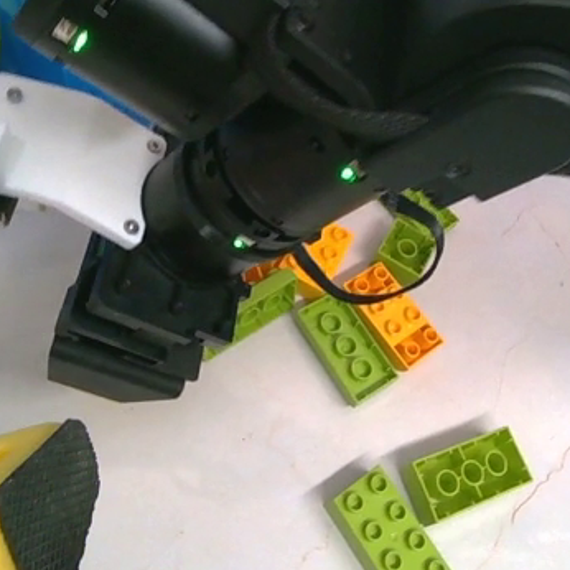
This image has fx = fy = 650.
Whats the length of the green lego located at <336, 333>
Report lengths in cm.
6.2 centimetres

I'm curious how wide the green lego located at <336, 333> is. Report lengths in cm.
3.4 centimetres

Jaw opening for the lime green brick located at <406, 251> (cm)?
3.1 centimetres

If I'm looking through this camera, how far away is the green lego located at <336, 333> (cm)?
37.9 centimetres

